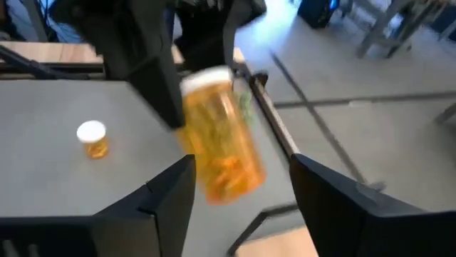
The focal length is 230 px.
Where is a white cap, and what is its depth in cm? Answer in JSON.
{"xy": [90, 132], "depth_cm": 41.4}
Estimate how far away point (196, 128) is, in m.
0.129
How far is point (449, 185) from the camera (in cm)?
181.6
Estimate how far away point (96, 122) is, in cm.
42.9
